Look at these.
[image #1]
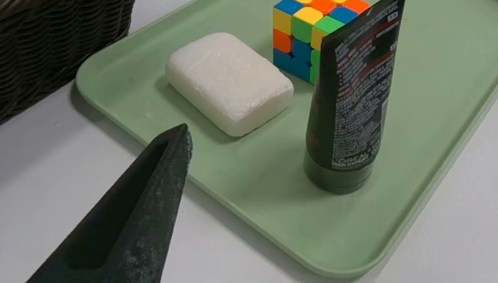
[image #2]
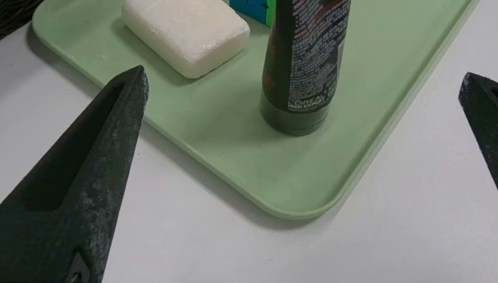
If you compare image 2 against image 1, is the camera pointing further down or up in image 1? Up
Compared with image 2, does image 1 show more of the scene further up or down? Up
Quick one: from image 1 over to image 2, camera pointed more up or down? Down
